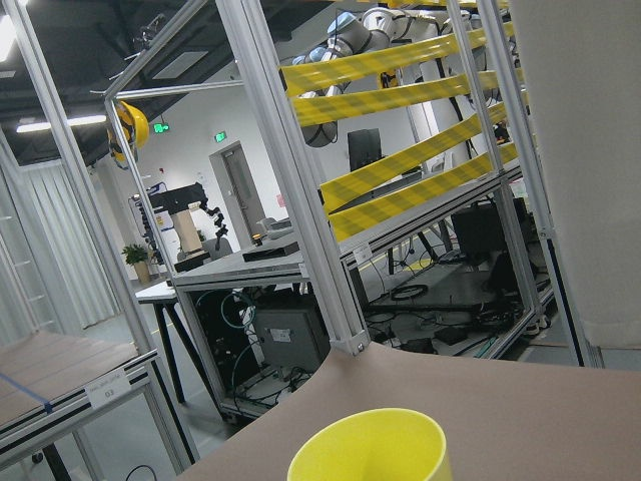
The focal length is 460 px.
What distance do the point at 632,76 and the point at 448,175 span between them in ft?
3.937

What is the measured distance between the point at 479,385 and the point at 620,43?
2.332ft

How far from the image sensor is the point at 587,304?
91.8 cm

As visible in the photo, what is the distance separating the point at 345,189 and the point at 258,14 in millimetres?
1055

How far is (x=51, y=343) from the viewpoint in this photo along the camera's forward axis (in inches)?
61.23

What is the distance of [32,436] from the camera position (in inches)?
33.09

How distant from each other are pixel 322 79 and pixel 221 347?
5.158 feet

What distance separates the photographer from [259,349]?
272.6 cm

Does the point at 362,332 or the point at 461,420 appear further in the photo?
the point at 362,332

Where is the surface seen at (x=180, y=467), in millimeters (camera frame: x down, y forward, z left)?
(507, 1045, 315)

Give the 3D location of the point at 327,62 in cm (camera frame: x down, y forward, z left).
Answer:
(-59.9, 154.8, -2.1)

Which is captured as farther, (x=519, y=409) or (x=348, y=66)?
(x=348, y=66)

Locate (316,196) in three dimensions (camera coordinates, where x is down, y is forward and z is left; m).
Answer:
(-0.052, 0.535, 0.004)

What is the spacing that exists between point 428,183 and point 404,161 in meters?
0.162

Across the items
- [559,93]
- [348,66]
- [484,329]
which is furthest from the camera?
[484,329]

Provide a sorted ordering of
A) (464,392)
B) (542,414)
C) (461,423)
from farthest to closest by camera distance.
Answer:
(464,392), (461,423), (542,414)

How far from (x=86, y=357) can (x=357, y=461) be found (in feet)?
3.635

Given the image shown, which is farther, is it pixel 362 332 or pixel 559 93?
pixel 559 93

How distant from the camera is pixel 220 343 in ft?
8.247

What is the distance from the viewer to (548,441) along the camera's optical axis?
1.052 feet

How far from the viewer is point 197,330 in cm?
237.3

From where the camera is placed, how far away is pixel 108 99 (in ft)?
7.129

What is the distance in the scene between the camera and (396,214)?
1.697m
